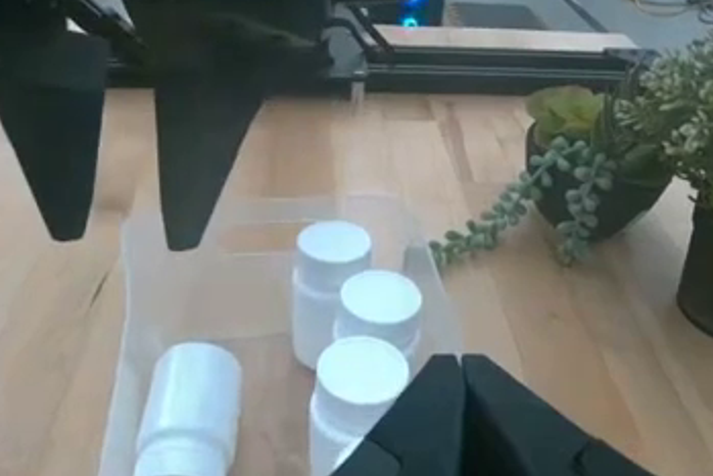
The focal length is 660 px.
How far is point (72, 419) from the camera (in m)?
0.309
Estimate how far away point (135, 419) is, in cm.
30.4
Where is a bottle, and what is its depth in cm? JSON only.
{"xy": [195, 397], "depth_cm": 27.3}
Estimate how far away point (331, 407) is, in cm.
24.0
